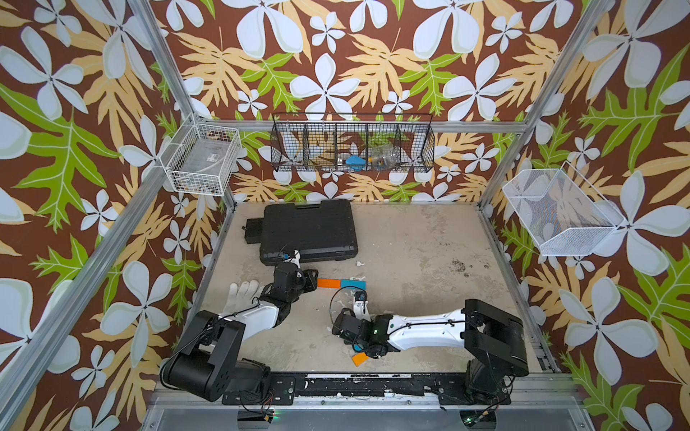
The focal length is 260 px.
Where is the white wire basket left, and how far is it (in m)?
(201, 160), 0.864 m
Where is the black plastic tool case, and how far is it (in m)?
(326, 230), 1.032 m
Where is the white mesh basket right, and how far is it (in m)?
(563, 216), 0.812 m
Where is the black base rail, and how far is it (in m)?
(279, 389), 0.752 m
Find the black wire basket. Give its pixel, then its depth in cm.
(311, 141), 98.5 cm
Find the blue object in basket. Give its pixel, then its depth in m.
(357, 163), 0.961 m
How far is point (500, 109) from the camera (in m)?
0.92
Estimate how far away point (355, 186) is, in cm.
119.7
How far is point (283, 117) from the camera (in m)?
0.94
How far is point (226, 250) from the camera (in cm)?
108.1
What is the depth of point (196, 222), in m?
0.99
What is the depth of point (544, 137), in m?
0.90
